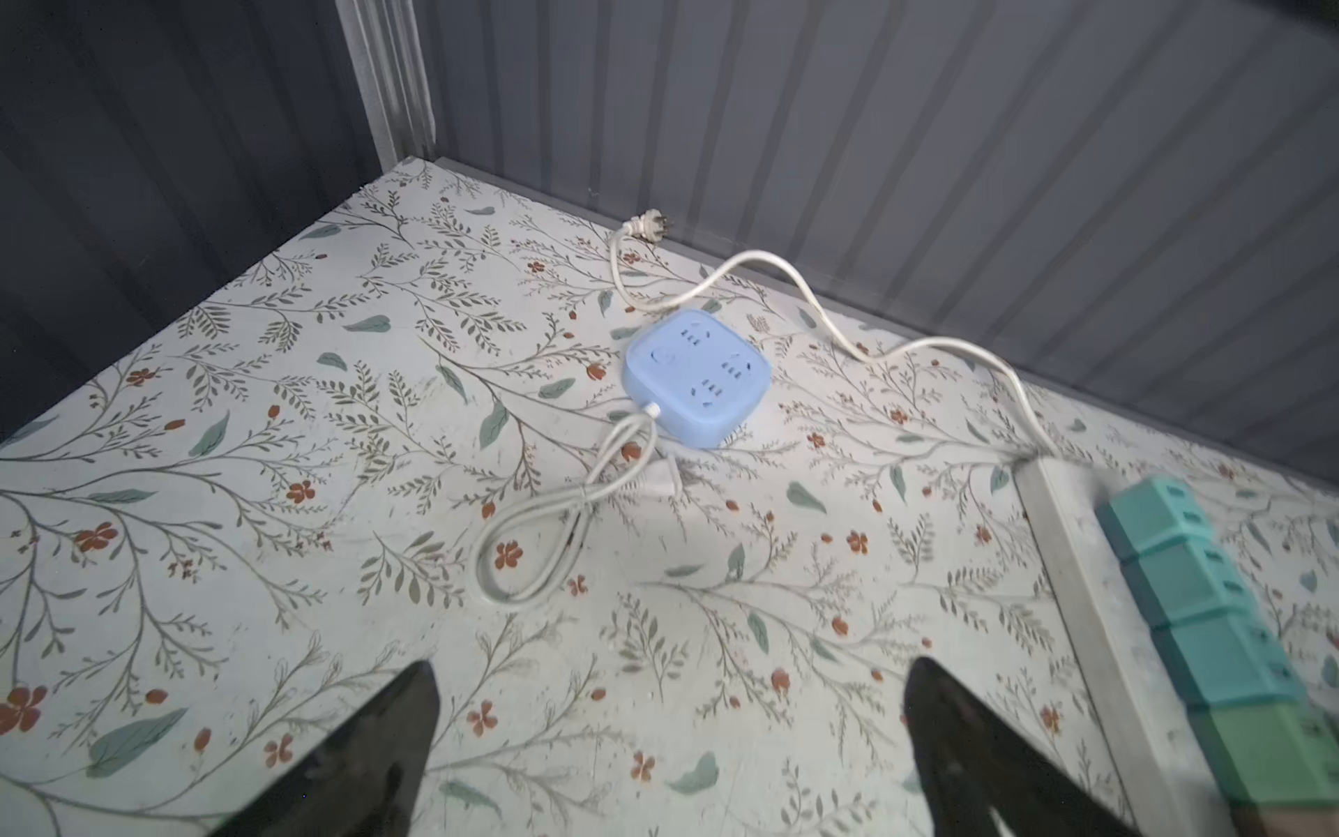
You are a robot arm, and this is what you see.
Input: Turn the image a quarter turn counterclockwise. Which of the white power strip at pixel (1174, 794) or the blue cube socket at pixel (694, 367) would then be further right?
Output: The white power strip
Input: If only the right half of the picture were kept, would the white power strip be cropped out?
Output: No
Input: Pick the item nearer the photo's left edge: the blue cube socket or the white power strip?
Output: The blue cube socket
Input: Pushing a blind up over this picture from the bottom, which disappears first: the blue cube socket or the white power strip?
Output: The white power strip
